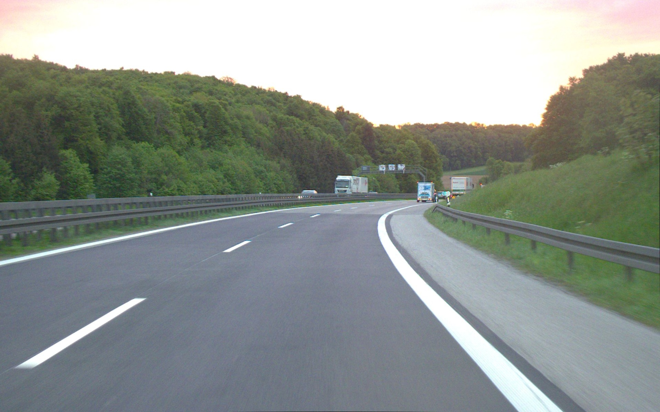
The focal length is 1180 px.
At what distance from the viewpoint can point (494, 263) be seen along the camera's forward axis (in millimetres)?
24144

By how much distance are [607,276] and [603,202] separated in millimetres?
16913

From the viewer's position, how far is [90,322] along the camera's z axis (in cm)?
1312

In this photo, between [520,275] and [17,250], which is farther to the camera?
[17,250]

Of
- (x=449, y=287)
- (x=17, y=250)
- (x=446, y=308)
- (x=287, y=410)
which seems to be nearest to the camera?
(x=287, y=410)

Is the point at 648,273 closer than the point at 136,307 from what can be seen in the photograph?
No

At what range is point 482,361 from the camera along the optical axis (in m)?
10.5

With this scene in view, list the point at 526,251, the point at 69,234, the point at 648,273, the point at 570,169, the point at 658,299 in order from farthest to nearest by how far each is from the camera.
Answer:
1. the point at 570,169
2. the point at 69,234
3. the point at 526,251
4. the point at 648,273
5. the point at 658,299

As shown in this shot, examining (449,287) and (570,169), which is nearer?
(449,287)

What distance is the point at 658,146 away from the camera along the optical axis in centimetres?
3473

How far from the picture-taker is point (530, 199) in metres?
51.5

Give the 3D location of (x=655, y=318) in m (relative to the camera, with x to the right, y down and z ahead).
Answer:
(3.70, 1.31, 13.30)

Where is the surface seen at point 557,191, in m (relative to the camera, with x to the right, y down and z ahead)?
(9.24, -0.41, 47.36)

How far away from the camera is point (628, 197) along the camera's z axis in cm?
3363

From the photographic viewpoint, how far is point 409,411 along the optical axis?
805 cm

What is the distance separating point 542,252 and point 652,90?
41.1 feet

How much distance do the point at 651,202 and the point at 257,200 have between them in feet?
143

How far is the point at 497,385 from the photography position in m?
9.18

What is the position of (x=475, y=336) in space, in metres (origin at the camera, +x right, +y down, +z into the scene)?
(1.53, 1.39, 12.25)

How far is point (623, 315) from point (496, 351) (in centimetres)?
357

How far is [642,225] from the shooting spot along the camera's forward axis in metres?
27.8

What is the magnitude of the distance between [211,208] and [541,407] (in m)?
48.3

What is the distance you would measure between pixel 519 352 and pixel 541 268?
11034 mm
